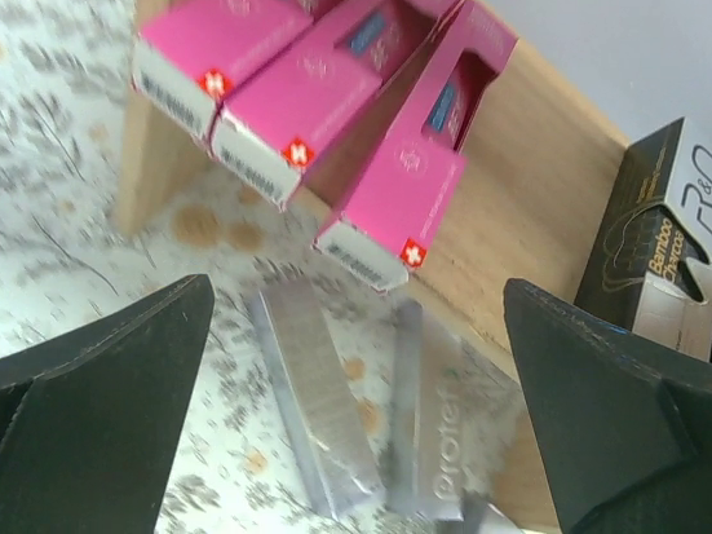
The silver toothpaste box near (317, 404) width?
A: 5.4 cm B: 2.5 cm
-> A
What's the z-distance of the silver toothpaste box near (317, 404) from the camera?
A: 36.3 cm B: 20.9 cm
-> A
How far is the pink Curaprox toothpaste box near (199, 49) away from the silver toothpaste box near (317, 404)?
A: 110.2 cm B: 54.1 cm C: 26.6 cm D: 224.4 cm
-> C
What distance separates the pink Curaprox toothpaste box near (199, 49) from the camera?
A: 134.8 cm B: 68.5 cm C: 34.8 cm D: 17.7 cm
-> D
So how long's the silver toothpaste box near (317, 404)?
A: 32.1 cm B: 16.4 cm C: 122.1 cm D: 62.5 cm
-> B
